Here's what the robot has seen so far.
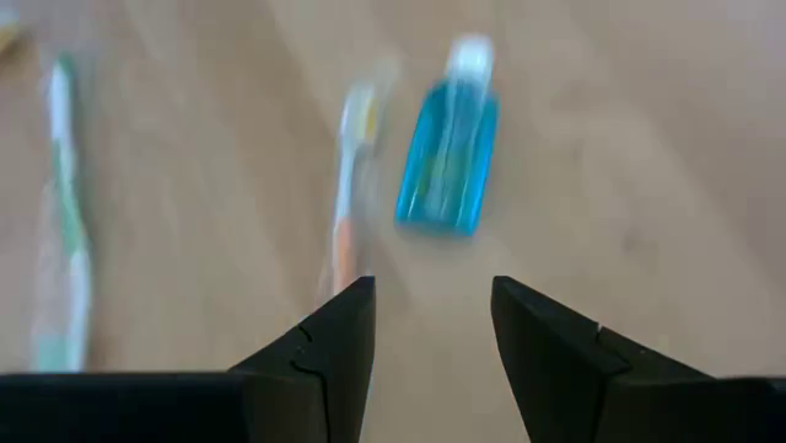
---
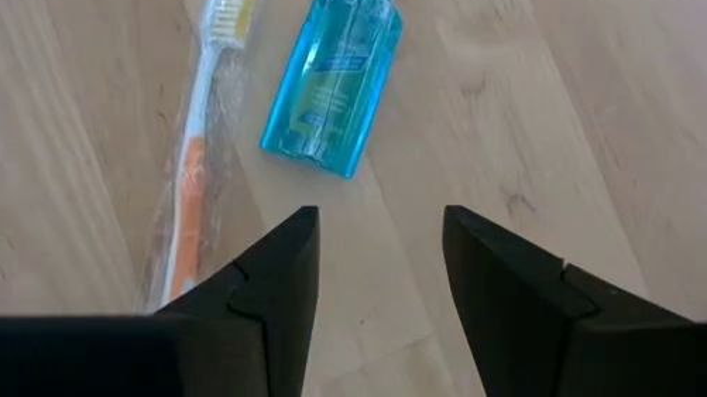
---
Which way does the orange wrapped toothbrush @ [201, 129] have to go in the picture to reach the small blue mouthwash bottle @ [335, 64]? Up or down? Up.
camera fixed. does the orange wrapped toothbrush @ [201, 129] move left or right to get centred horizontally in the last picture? Right.
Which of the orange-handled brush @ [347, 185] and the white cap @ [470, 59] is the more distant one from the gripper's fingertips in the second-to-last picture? The white cap.
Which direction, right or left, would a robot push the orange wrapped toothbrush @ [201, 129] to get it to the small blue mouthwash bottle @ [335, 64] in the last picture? Right.
